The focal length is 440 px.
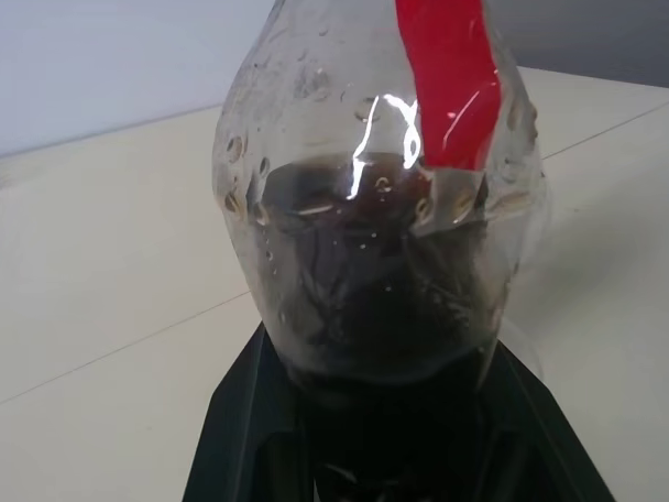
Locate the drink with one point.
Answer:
(376,268)

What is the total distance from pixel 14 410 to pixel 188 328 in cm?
7.9

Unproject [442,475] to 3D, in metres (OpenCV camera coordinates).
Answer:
(0.016, 0.034, 0.065)

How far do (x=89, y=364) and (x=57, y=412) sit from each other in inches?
1.01

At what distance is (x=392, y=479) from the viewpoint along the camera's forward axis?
64 millimetres

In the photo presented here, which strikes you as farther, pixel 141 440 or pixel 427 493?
pixel 141 440

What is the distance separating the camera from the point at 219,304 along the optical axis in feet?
0.75

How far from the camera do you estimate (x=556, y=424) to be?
64mm

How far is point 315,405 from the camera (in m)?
0.06

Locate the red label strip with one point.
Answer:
(450, 68)

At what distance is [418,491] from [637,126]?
1.436 feet

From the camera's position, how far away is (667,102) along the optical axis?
431mm

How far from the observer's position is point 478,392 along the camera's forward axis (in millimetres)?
69

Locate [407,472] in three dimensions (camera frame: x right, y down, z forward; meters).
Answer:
(0.011, 0.033, 0.064)

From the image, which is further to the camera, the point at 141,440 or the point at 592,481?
the point at 141,440

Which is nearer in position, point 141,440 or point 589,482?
point 589,482

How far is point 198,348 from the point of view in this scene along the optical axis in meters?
0.21

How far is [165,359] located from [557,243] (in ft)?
0.72

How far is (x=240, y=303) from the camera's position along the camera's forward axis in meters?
0.23
